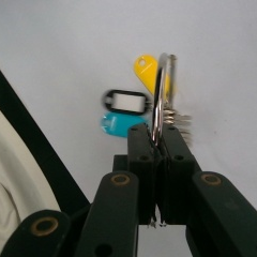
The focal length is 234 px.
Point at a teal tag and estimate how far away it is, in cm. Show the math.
Location: (119, 125)
Edges: (122, 136), (124, 114)
Size in pixels = sqrt((124 - 122)^2 + (136 - 114)^2) = 22 px
Physical size ≈ 2.2 cm
Distance = focal length * physical size / size in pixels = 234 * 2.2 / 22 = 23.4 cm
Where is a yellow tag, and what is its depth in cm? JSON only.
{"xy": [148, 72], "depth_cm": 21.5}
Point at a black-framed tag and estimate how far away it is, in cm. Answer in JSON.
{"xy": [126, 102], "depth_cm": 22.1}
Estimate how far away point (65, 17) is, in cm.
23.9
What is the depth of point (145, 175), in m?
0.080
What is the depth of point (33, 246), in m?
0.048
